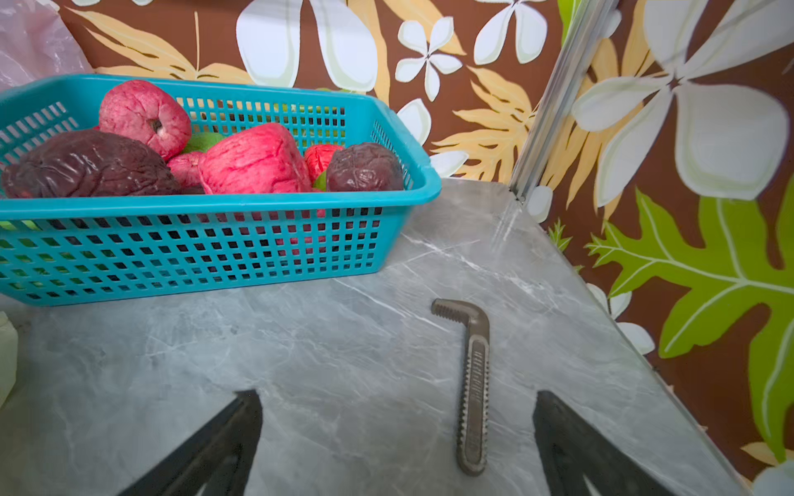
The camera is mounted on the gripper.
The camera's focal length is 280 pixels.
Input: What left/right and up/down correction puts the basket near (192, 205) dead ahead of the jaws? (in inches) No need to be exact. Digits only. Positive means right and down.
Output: -5, -1
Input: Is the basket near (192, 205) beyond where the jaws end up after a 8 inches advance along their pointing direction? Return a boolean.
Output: false
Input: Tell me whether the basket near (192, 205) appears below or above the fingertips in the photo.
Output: above
